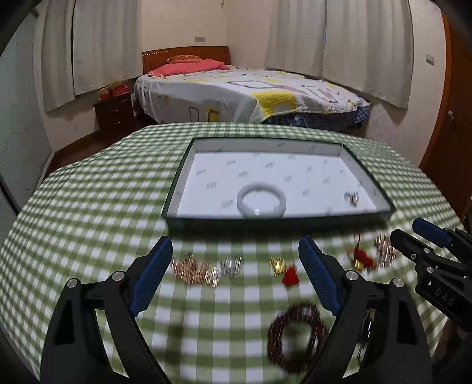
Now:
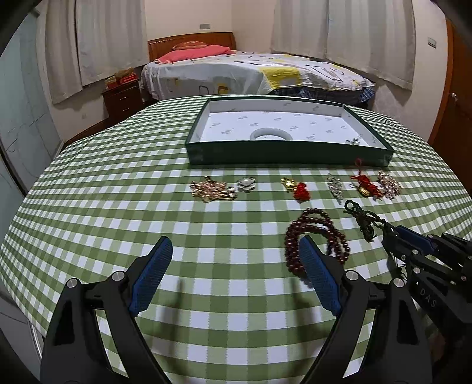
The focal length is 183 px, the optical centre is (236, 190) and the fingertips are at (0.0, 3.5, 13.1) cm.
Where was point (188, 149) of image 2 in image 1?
[166, 219]
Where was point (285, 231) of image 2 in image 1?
[269, 325]
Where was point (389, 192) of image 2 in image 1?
[385, 261]
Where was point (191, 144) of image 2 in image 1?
[169, 218]
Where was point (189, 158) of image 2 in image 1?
[169, 224]
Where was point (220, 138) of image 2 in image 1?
[204, 197]
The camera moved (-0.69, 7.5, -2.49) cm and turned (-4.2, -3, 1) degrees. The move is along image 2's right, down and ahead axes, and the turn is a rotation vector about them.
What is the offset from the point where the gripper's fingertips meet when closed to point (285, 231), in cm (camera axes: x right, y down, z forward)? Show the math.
Same point in image 1: (269, 325)
Lens distortion: too large to triangulate
Estimated depth ≈ 16.8 cm
Right of the camera ≈ 4.7 cm
Down from the camera ≈ 3.9 cm
From the fingertips = (right, down, depth) − fingertips = (4.7, 3.9, 16.8) − (0.0, 3.5, 13.1) = (4.7, 0.4, 3.7) cm
Between the fingers? no
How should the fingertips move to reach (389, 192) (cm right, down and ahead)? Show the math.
Same point in image 1: (385, 261)
Lens distortion: too large to triangulate
Estimated depth ≈ 18.8 cm
Right of the camera ≈ 21.6 cm
Down from the camera ≈ 0.3 cm
From the fingertips = (right, down, depth) − fingertips = (21.6, 0.3, 18.8) − (0.0, 3.5, 13.1) = (21.6, -3.2, 5.7) cm
Between the fingers? no
